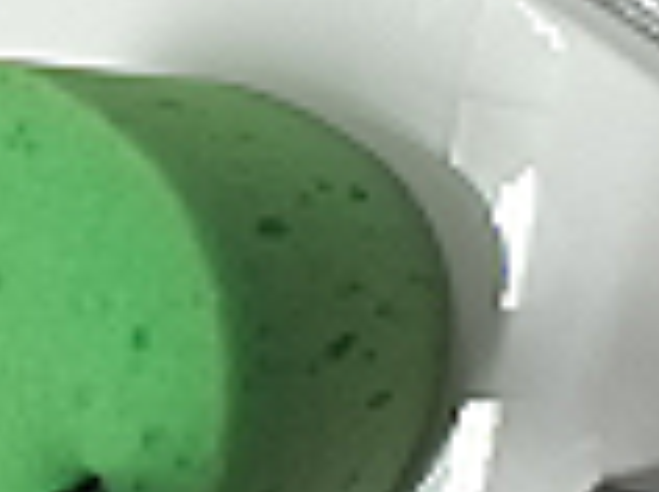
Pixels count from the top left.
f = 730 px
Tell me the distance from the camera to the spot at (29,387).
About 106 mm.
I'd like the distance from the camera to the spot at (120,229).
Close to 95 mm.
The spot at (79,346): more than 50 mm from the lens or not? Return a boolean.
true
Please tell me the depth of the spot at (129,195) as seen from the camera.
Close to 95 mm.
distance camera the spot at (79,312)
99 mm or so.
